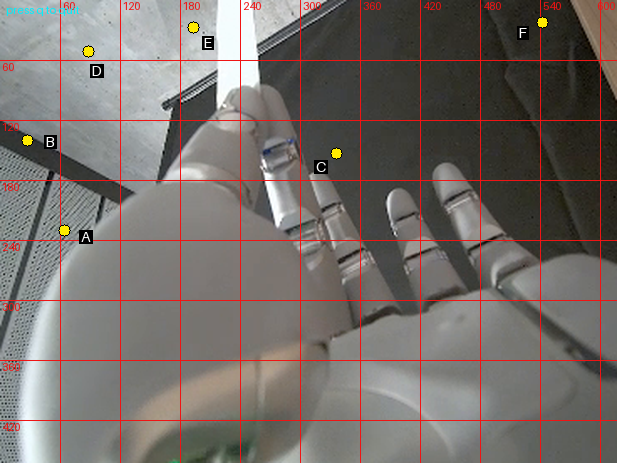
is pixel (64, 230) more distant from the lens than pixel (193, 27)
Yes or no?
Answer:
Yes.
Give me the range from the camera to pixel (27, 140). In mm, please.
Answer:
1262 mm.
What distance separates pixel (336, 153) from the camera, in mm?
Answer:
644 mm.
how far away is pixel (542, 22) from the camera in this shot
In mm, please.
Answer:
529 mm.
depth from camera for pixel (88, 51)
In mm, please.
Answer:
1009 mm.
